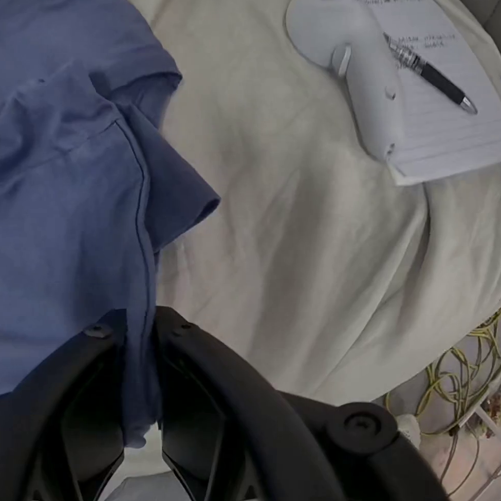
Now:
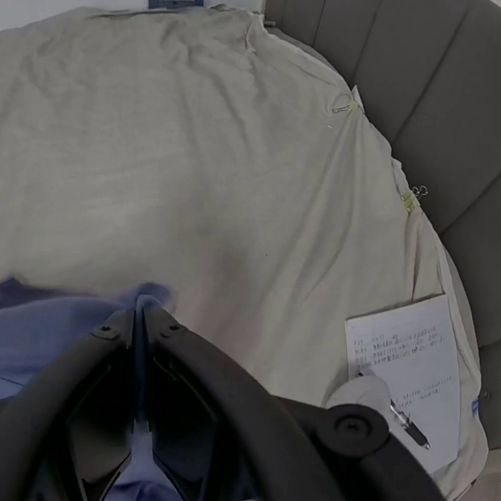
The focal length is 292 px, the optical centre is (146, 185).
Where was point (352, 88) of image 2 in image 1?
out of view
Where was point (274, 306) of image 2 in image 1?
out of view
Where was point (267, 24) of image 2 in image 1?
out of view
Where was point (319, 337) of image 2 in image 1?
out of view
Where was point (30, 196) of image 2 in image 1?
out of view
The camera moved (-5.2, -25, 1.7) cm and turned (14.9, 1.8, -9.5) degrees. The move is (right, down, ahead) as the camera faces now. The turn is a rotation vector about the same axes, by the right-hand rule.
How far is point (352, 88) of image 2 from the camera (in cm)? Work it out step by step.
Match in image 1: out of view, so can't triangulate
Depth ≈ 42.2 cm
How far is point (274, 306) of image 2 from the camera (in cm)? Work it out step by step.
Match in image 1: out of view, so can't triangulate
Depth ≈ 24.7 cm
